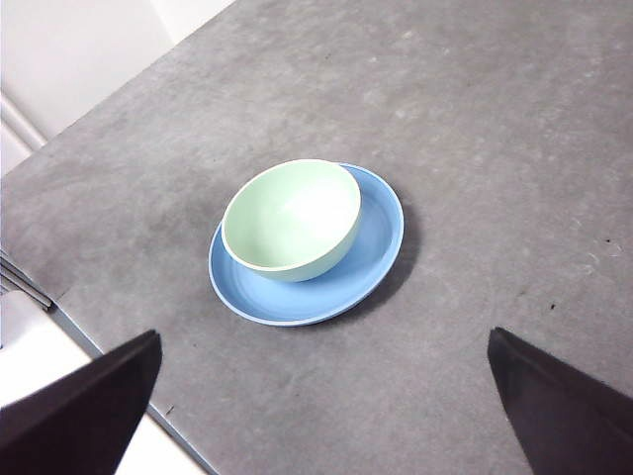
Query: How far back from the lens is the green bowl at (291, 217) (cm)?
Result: 47.3 centimeters
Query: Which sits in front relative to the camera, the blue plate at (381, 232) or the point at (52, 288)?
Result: the blue plate at (381, 232)
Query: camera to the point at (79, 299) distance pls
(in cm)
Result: 49.8 centimeters
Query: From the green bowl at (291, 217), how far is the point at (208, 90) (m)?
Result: 0.350 meters
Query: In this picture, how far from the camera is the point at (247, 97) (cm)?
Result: 66.9 centimeters
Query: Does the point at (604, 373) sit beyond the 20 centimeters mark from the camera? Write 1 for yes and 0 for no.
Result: 1
